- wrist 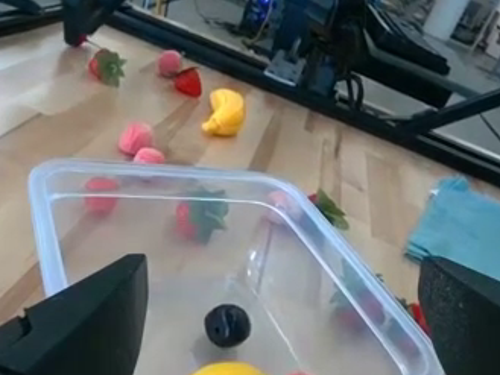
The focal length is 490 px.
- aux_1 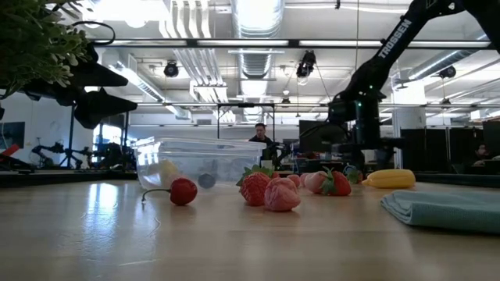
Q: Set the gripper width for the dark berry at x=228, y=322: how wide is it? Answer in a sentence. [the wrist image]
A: I'd put it at 0.027 meters.
